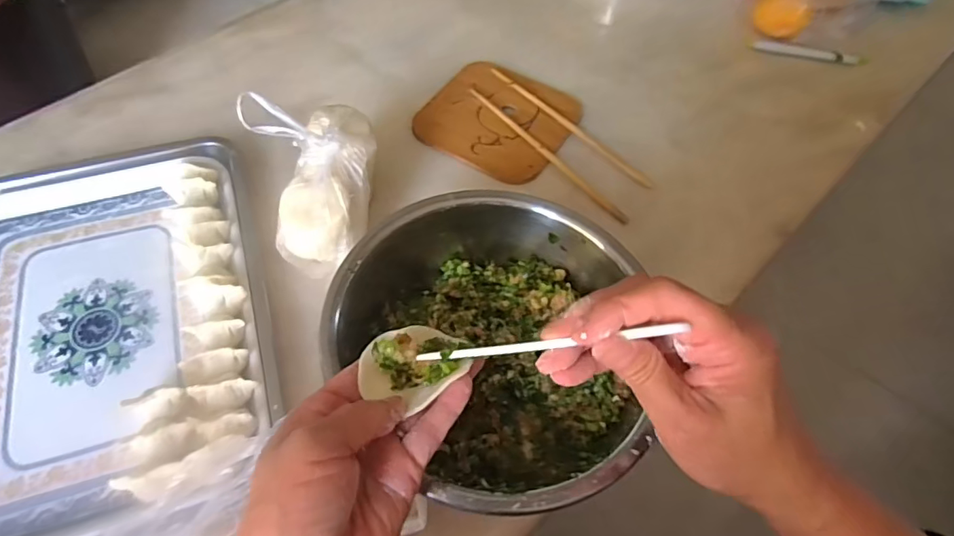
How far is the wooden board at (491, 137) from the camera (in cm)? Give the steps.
Endpoints: (438, 91), (559, 149)
True span ≈ 15.5 cm
Span in the image = √((559 − 438)² + (149 − 91)²) = 134 px
Focal length ≈ 510 px
Distance = focal length × true span / span in the image = 510 × 15.5 / 134 = 59.0 cm
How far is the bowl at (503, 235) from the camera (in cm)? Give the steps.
Endpoints: (338, 270), (643, 270)
True span ≈ 23.2 cm
Span in the image = 643 − 338 = 305 px
Distance = focal length × true span / span in the image = 510 × 23.2 / 305 = 38.8 cm
